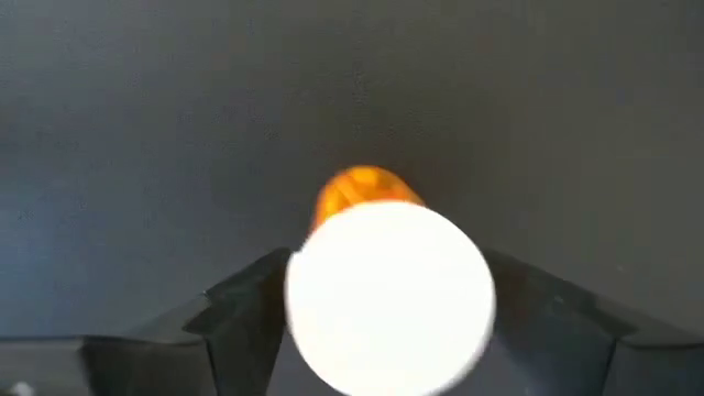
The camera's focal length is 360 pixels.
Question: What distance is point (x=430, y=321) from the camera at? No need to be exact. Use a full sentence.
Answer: From the lens, point (x=430, y=321) is about 7cm away.

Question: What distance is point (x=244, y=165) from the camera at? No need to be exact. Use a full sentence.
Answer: From the lens, point (x=244, y=165) is about 13cm away.

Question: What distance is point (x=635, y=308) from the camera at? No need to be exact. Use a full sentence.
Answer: From the lens, point (x=635, y=308) is about 16cm away.

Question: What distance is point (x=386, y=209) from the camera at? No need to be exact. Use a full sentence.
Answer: From the lens, point (x=386, y=209) is about 8cm away.

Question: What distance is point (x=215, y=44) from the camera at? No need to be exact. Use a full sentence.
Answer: From the lens, point (x=215, y=44) is about 12cm away.

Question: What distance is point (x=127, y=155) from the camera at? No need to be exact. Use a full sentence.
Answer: From the lens, point (x=127, y=155) is about 13cm away.

